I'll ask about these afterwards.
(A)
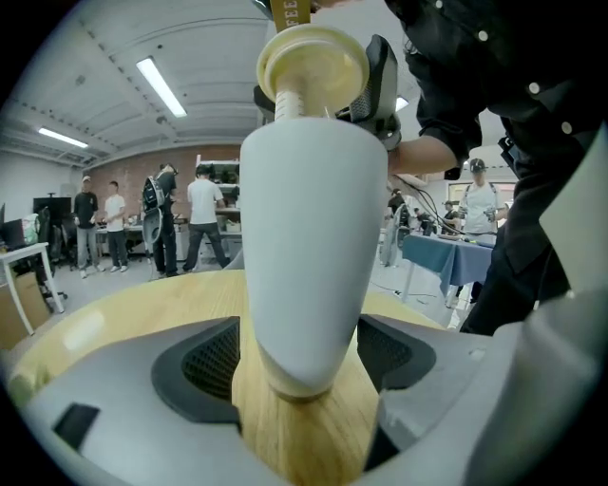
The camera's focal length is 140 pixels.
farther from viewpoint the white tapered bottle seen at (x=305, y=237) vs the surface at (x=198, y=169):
the surface at (x=198, y=169)
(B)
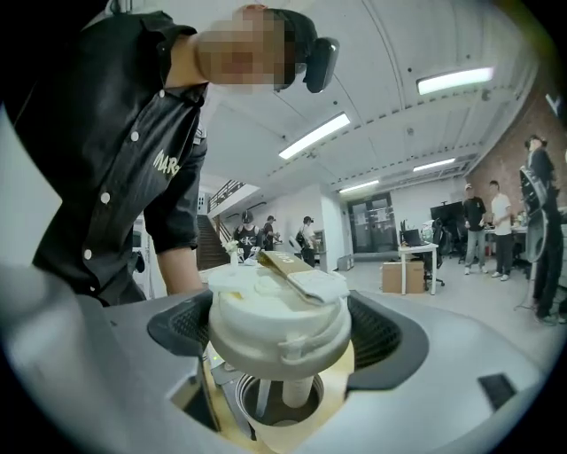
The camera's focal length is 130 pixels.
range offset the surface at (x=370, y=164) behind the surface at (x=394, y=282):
1.27 m
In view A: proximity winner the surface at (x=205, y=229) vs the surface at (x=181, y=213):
the surface at (x=205, y=229)
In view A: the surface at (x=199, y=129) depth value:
2.23 m
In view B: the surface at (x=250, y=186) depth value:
4.35 m
